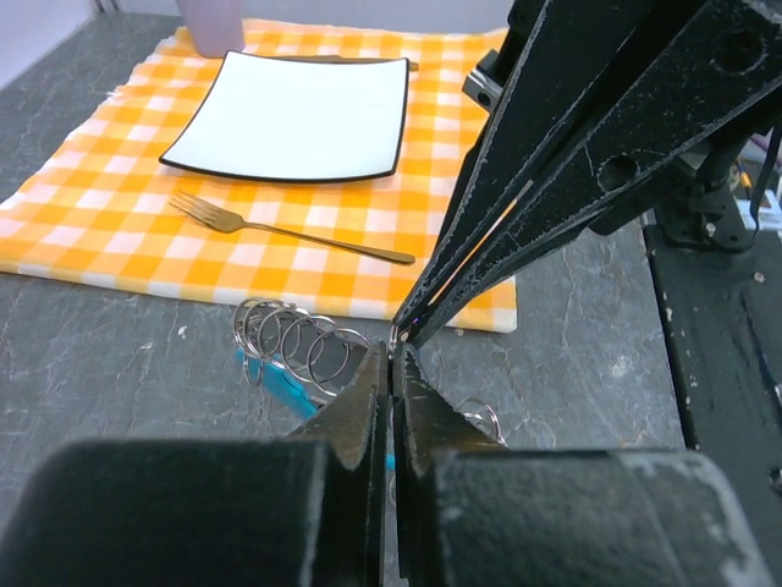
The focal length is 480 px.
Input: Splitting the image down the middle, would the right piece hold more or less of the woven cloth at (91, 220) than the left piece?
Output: Less.
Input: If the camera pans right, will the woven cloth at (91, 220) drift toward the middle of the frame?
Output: No.
